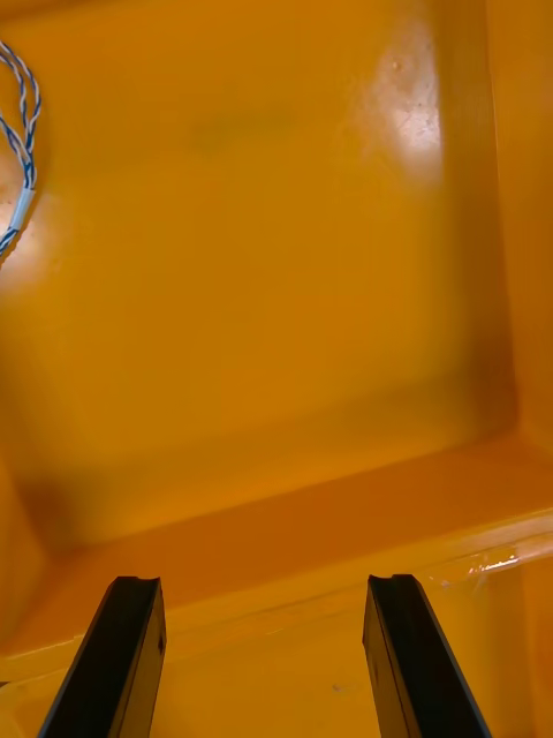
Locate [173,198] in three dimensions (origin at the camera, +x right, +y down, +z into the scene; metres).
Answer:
(-0.047, -0.085, 0.226)

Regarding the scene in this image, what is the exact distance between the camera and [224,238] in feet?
0.77

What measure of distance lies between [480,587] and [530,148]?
28.0 cm

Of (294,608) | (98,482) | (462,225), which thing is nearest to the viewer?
(294,608)

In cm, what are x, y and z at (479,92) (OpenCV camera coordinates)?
(10.8, -14.0, 22.8)

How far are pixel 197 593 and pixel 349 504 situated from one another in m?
0.10

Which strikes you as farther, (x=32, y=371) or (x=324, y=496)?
(x=324, y=496)

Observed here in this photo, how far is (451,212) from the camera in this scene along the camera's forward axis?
24.2cm

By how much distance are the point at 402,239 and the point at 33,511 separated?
261 millimetres

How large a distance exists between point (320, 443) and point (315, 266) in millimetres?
103

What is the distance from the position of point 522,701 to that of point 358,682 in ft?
0.46

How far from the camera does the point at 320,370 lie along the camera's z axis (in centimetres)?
25.9

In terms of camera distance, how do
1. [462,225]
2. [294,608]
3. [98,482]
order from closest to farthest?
[294,608] < [462,225] < [98,482]

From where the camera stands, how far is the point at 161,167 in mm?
222

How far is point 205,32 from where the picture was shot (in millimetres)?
208

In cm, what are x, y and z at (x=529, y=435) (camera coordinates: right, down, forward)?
(15.9, 4.0, 27.3)

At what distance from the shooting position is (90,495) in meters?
0.27

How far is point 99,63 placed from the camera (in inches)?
8.15

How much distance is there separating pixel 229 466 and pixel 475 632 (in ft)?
0.75

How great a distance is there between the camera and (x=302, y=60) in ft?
0.71

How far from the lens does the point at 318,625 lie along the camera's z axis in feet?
1.02

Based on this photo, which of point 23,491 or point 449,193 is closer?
point 449,193
